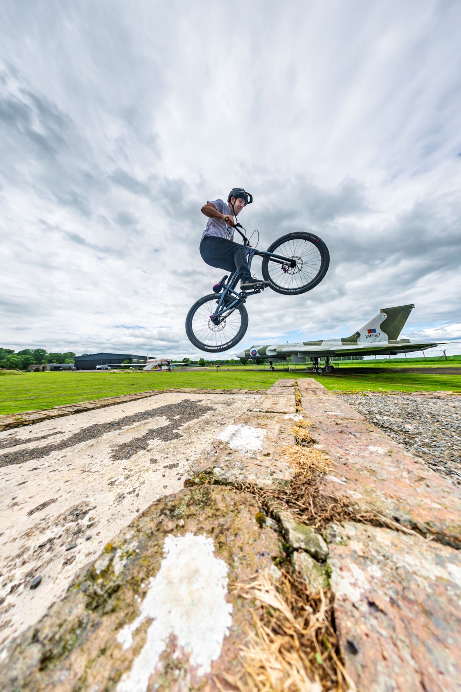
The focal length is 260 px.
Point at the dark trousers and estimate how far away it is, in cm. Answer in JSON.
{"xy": [225, 255], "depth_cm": 292.8}
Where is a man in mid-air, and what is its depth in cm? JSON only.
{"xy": [224, 238], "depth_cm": 279.9}
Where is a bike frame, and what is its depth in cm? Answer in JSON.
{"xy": [234, 281], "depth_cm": 304.8}
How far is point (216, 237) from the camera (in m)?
2.788
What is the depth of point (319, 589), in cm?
115.3
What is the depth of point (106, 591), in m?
1.169
